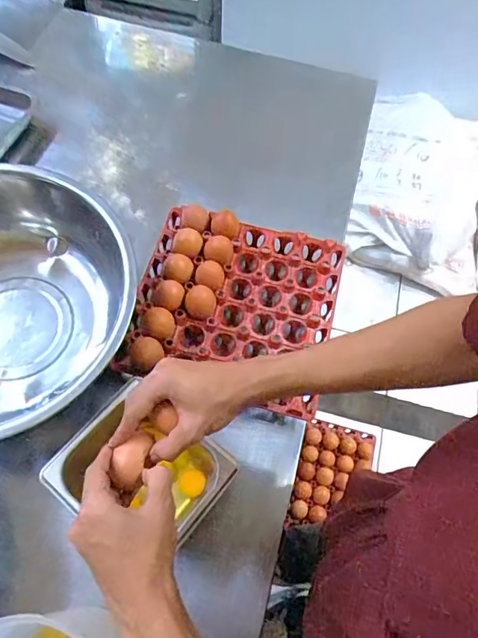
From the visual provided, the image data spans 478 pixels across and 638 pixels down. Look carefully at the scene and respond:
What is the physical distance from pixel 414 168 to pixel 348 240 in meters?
0.33

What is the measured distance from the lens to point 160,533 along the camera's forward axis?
0.40 m

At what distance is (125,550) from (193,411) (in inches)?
5.04

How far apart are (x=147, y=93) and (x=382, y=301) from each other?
99.5 centimetres

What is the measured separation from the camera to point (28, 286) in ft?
2.34

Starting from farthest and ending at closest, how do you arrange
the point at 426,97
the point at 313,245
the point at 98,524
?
the point at 426,97
the point at 313,245
the point at 98,524

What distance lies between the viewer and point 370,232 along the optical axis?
5.211ft

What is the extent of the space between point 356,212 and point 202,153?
1.814ft

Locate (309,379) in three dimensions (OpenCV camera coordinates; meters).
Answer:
(0.065, 0.055, 0.439)

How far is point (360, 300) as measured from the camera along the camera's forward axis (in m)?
1.66

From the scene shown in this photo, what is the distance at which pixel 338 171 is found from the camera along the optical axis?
141.2cm

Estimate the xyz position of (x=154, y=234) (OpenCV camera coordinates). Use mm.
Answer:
(-141, -141, 794)

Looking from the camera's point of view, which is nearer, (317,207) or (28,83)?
(28,83)

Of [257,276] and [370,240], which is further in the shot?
[370,240]

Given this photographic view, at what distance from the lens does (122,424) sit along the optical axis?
458 mm

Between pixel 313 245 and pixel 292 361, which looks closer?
pixel 292 361

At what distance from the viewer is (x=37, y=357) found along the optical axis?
0.69 metres

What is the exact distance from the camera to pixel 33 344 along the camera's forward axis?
0.69m

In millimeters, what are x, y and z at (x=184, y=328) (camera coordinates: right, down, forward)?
(-78, 13, 674)

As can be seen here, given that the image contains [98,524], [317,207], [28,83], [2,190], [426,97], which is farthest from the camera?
[426,97]

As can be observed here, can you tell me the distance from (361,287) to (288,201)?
1.335 ft

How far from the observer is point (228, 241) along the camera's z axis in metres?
0.71

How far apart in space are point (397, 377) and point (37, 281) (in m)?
0.54
